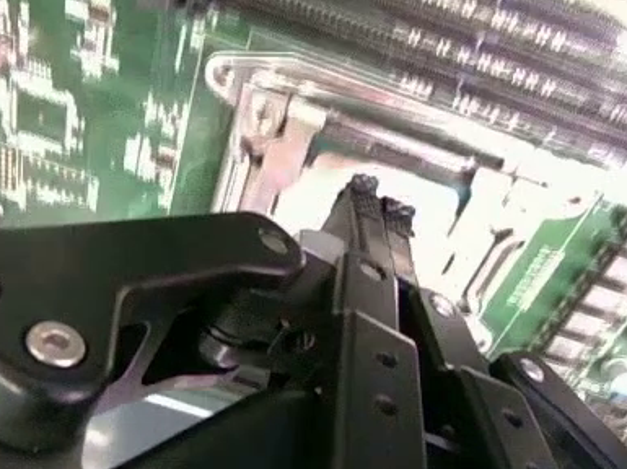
Query: Distance from camera: which is greater, point (155, 232) or the cpu cover at (271, 145)?
A. point (155, 232)
B. the cpu cover at (271, 145)
Result: B
Query: Point (21, 219) is how far from the camera?
A. 12.5 cm
B. 30.9 cm
C. 19.6 cm
Result: C
Query: what depth is point (232, 184) at
A. 30.9 cm
B. 55.0 cm
C. 98.0 cm
D. 17.4 cm
Result: D
